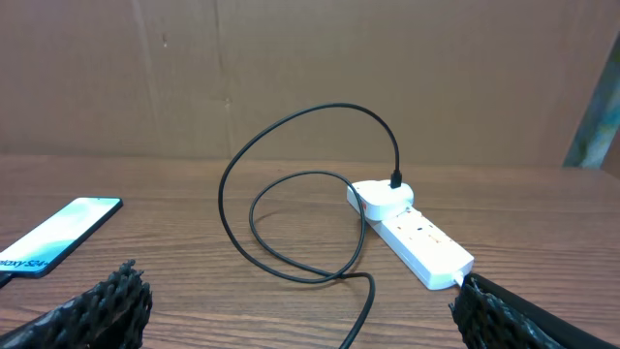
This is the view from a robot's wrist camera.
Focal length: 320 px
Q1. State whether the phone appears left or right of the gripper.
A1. left

